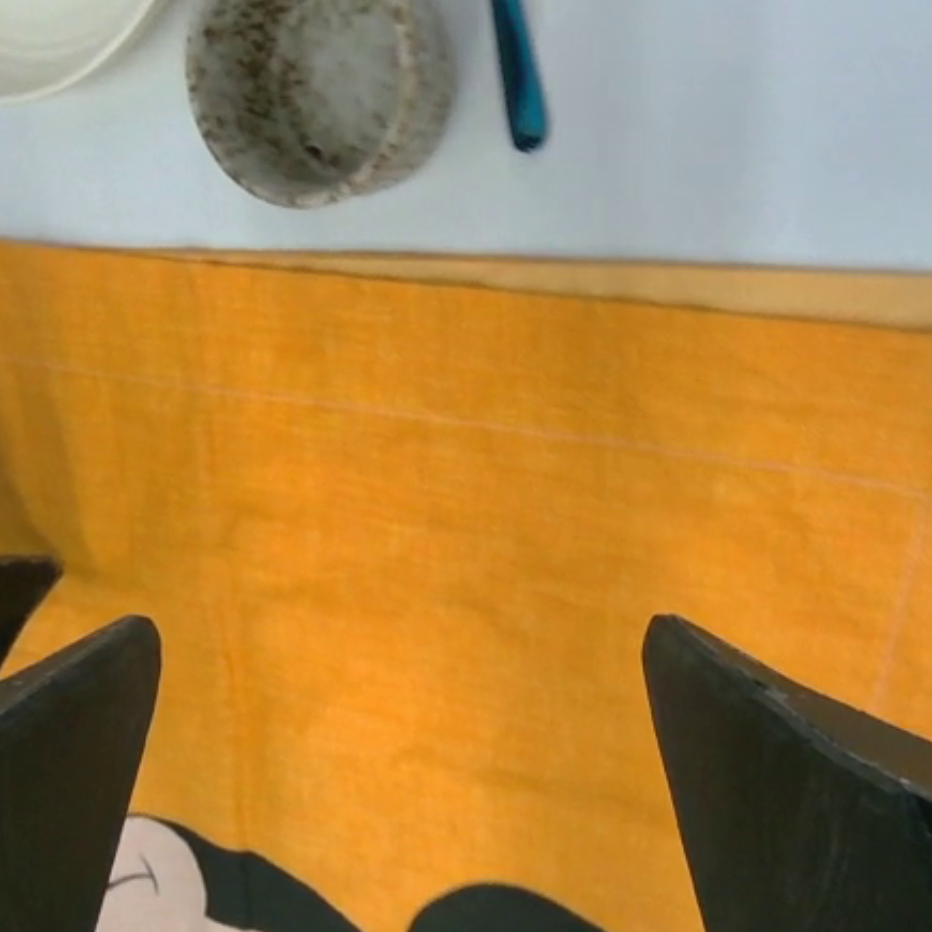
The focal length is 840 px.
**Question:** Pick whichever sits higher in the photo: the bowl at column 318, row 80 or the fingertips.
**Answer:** the bowl at column 318, row 80

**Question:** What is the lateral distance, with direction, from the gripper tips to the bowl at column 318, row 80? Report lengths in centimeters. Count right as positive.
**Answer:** -2.7

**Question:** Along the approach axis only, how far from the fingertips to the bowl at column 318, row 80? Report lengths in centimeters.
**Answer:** 19.1

